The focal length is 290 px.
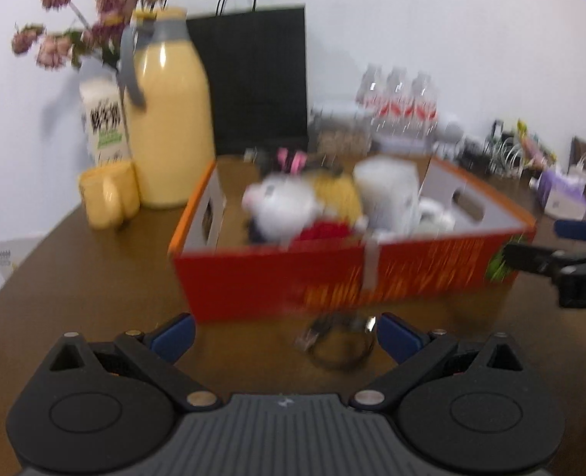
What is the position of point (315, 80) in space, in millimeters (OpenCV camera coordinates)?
(50, -348, 564)

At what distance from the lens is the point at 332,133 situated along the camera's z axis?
1.661 feet

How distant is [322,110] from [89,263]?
439 millimetres

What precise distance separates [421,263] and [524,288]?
16.2 cm

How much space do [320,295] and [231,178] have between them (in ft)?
0.772

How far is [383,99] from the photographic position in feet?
1.807

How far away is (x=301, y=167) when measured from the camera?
241 millimetres

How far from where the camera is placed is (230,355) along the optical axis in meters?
0.187

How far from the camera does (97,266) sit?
277 mm

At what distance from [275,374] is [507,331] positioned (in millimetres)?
200

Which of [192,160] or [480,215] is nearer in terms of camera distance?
[480,215]

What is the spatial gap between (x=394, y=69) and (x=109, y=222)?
0.638m

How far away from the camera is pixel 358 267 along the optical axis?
0.192m

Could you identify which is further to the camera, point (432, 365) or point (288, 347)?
point (288, 347)

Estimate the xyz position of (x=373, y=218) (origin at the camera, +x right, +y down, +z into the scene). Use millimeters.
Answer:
(82, -20, 283)

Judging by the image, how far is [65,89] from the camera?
1.557 ft

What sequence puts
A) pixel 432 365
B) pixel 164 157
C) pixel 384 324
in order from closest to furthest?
pixel 432 365 < pixel 384 324 < pixel 164 157

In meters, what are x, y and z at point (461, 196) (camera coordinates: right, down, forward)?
(0.221, -0.055, 0.328)

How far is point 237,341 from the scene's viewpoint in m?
0.197

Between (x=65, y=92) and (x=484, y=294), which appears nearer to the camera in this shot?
(x=484, y=294)

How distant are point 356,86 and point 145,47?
45.1 centimetres

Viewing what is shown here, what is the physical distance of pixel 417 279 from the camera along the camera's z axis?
0.208 m

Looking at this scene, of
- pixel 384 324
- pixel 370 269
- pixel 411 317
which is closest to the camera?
pixel 384 324
